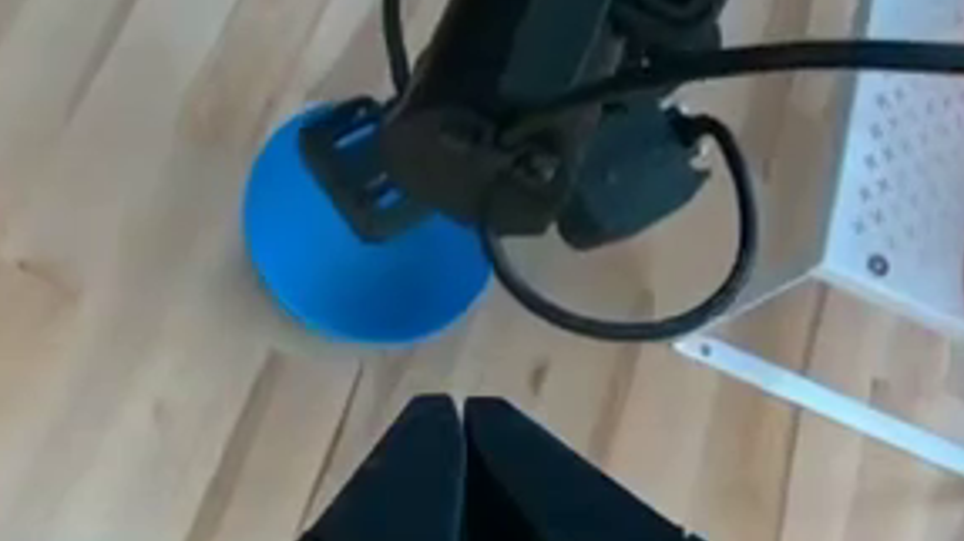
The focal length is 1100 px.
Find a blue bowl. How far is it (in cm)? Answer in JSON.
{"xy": [381, 294], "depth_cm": 50.9}
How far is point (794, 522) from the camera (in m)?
0.555
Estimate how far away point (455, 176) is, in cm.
33.2
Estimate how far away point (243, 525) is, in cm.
48.7
